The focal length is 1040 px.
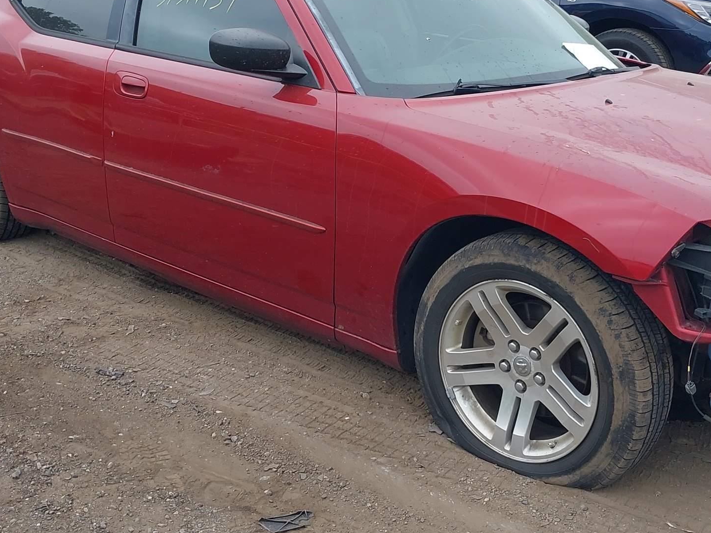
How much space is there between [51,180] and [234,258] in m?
1.26

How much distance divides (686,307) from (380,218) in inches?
41.7

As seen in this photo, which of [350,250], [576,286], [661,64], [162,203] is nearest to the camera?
[576,286]

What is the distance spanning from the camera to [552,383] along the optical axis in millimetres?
3199

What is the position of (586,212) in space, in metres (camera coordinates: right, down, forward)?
(0.67, -0.15, 2.95)

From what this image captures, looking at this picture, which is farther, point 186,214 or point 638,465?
point 186,214

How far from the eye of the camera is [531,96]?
12.0 ft

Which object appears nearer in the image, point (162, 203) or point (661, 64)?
point (162, 203)

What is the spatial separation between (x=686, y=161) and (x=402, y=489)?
135 centimetres

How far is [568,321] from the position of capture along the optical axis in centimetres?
309

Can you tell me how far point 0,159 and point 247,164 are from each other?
1.82 m

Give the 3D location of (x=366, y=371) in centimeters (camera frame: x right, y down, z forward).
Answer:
(5, 41, 416)

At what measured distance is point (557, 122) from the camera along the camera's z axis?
3367mm

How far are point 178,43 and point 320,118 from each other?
92 centimetres

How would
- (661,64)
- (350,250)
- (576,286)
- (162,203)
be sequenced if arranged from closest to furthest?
(576,286) → (350,250) → (162,203) → (661,64)

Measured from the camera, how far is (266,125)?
376cm

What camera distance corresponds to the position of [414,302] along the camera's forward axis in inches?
142

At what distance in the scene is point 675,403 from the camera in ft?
10.7

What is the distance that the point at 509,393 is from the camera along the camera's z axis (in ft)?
10.9

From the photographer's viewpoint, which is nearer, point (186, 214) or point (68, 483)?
point (68, 483)

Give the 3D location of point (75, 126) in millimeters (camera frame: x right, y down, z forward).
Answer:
(-1202, -609, 4543)

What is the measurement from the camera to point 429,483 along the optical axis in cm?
333

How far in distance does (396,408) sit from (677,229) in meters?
1.41
